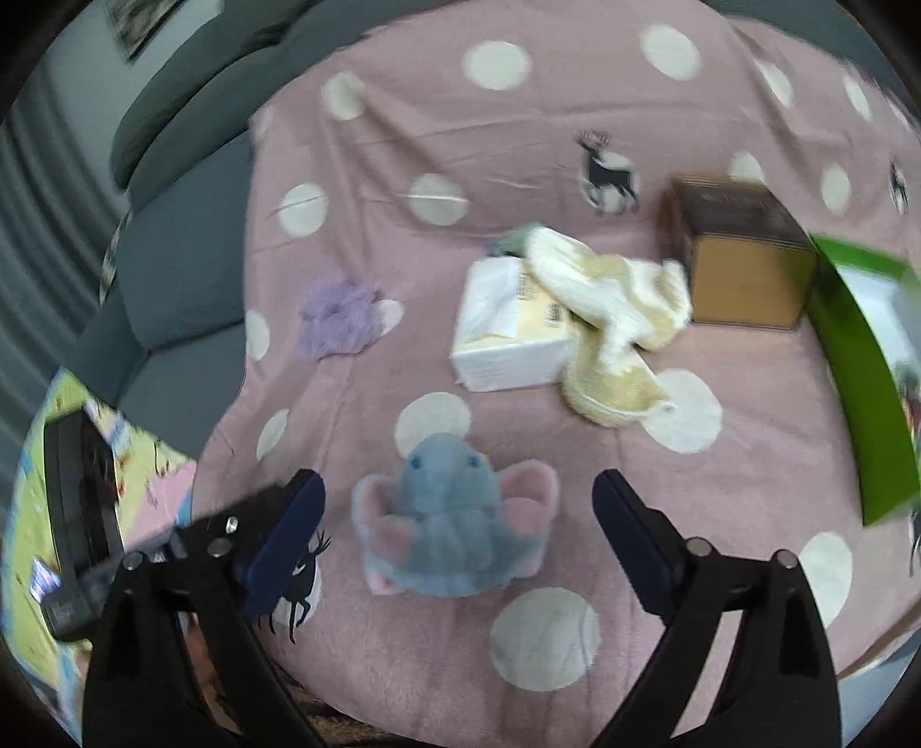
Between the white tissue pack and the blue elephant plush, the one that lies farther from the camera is the white tissue pack.
